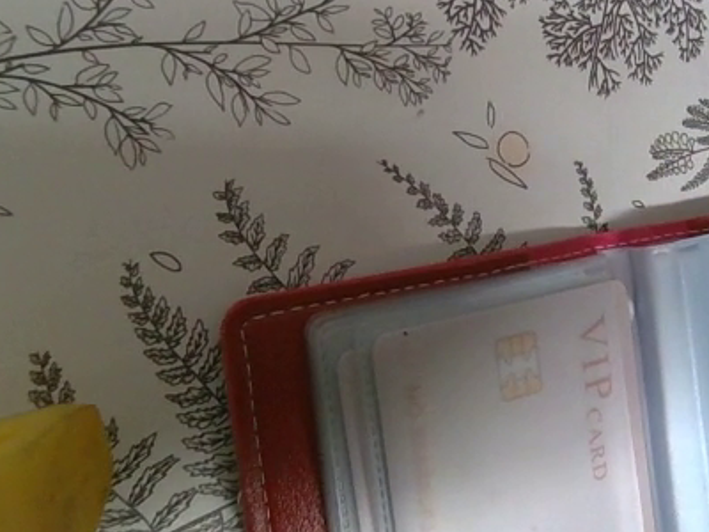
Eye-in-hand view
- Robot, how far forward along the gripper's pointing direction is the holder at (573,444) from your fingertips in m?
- 0.025 m
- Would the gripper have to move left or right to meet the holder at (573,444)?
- right
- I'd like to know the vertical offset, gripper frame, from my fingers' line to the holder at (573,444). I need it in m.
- down: 0.029 m
